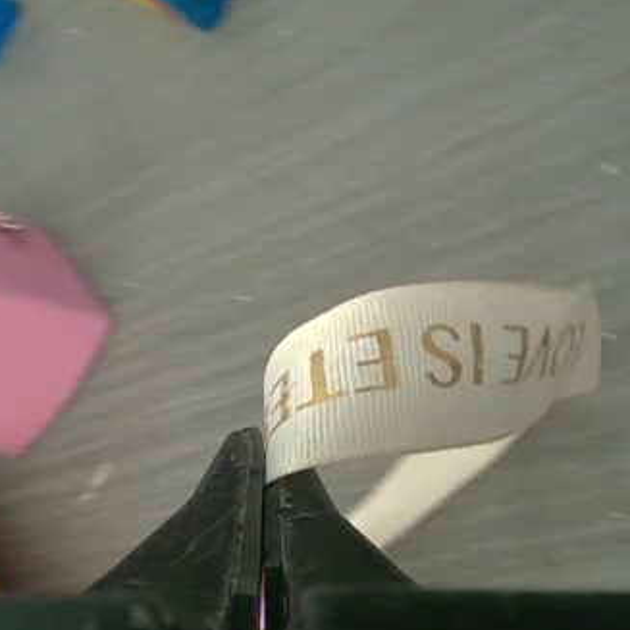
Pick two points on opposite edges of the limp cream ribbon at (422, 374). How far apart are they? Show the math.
True size: about 4.7 cm
Opposite edges: (300, 470), (535, 287)
Size in the image = sqrt((535 - 300)^2 + (470 - 287)^2) = 298 px
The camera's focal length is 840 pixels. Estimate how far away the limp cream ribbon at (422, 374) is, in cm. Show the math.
Depth = focal length * true size / size in the image = 840 * 4.7 / 298 = 13.2 cm
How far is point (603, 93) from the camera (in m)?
0.287
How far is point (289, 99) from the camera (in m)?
0.369
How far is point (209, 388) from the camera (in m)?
0.362
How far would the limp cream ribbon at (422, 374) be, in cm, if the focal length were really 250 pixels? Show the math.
Depth = focal length * true size / size in the image = 250 * 4.7 / 298 = 3.9 cm
